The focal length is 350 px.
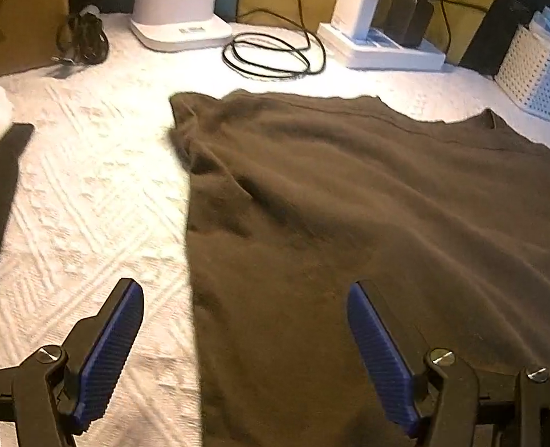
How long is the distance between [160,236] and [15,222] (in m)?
0.09

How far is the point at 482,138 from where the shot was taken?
0.32m

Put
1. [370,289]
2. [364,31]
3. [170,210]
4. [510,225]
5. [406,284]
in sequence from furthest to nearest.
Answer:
[364,31]
[510,225]
[170,210]
[406,284]
[370,289]

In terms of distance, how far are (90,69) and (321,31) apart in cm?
26.6

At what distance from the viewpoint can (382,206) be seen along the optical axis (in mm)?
188

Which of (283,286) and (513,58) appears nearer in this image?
(283,286)

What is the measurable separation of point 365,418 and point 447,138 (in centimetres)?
26.1

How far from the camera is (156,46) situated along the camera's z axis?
29.5 cm

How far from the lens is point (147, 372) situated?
137 millimetres

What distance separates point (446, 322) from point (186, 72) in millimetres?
278

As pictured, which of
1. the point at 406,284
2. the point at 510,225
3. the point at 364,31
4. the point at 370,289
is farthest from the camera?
the point at 364,31

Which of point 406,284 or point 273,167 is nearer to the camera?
point 406,284

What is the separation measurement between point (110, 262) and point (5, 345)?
0.07m

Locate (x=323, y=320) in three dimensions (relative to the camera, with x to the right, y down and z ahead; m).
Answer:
(0.023, 0.046, 0.162)

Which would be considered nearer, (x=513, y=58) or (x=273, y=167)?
(x=273, y=167)

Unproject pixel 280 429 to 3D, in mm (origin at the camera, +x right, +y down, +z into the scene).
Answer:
(4, 88, 132)

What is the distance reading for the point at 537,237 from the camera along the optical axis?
246mm

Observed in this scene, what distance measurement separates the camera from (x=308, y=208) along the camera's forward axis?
0.606ft

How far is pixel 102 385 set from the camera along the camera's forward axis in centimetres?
7.6

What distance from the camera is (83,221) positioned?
172 millimetres

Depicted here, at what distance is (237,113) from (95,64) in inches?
6.05

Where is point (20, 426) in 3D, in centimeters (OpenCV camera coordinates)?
(-4.9, 4.2, 4.7)

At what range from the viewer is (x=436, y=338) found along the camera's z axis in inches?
6.27
